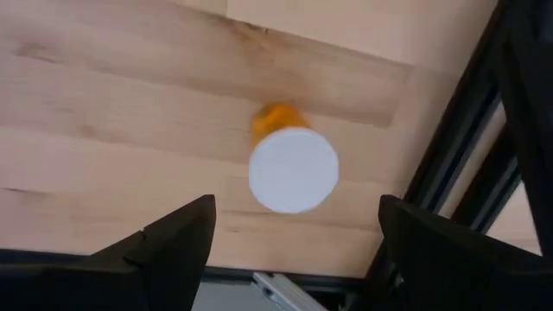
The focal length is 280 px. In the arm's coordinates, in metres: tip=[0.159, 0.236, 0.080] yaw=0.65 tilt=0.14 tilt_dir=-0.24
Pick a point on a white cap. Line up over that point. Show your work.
White cap: at (295, 158)
Going straight down, the gripper lands at: (291, 170)
Offset right in the image ≈ 0.002 m
Offset up in the image ≈ 0.006 m
Image right, in the arm's axes = (cos(yaw), sin(yaw)) = (cos(0.65), sin(0.65)) = (0.796, 0.605)
Image up, in the arm's axes = (-sin(yaw), cos(yaw)) = (-0.605, 0.796)
Move = offset right × image right + offset up × image up = 0.002 × (0.796, 0.605) + 0.006 × (-0.605, 0.796) = (-0.002, 0.006) m
New position = tip + move = (0.159, 0.236) + (-0.002, 0.006) = (0.157, 0.242) m
Length of the move = √((-0.002)² + 0.006²) = 0.006 m
Lined up before moving (within 0.02 m)? 0.006 < 0.02, so yes
